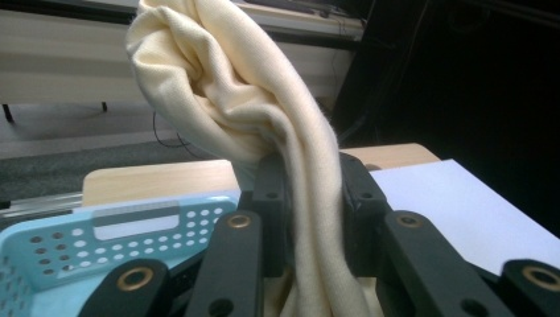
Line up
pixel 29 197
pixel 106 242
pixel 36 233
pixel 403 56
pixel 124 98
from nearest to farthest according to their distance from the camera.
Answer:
pixel 36 233 < pixel 106 242 < pixel 29 197 < pixel 124 98 < pixel 403 56

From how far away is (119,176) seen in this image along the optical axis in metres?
0.447

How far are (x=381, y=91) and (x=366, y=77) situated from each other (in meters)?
0.112

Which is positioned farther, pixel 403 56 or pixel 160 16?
pixel 403 56

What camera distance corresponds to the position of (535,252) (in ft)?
1.671

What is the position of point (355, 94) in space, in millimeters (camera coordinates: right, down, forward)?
(440, -363, 1634)

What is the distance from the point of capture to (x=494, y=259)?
47.2 centimetres

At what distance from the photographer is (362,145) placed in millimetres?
1726

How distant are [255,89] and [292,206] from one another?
0.039 meters

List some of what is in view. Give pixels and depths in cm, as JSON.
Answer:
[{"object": "cloth", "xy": [251, 112], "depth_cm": 9.2}, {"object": "basket", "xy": [99, 238], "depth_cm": 28.0}]

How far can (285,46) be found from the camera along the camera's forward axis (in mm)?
1559

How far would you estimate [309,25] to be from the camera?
146.9cm

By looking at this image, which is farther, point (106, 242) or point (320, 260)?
point (106, 242)

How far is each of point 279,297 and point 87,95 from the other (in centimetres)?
143.3

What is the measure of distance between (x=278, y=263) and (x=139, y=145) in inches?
59.92

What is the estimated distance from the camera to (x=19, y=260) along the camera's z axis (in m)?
0.248

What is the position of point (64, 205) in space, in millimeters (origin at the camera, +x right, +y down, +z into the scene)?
(-805, 178, 1061)

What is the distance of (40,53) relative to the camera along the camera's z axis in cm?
106.4
